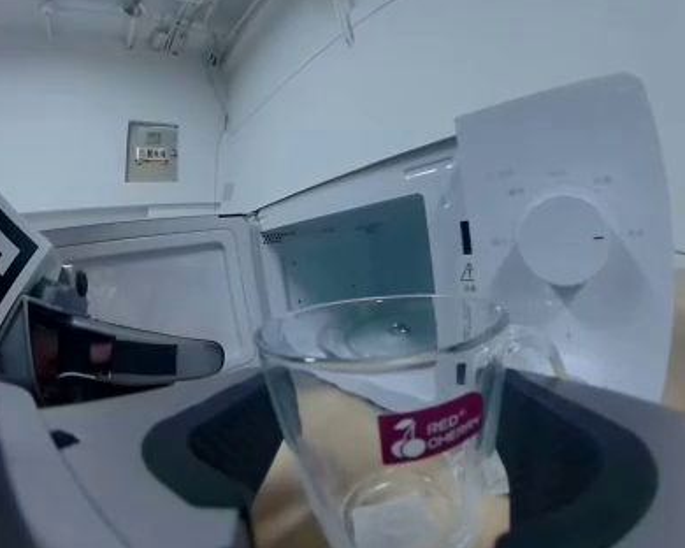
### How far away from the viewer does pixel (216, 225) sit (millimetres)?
About 361mm.

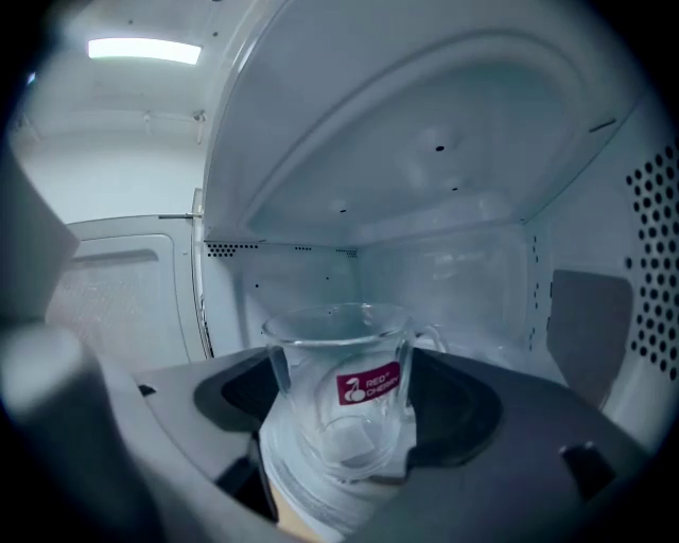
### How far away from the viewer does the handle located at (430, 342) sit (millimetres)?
About 227mm.

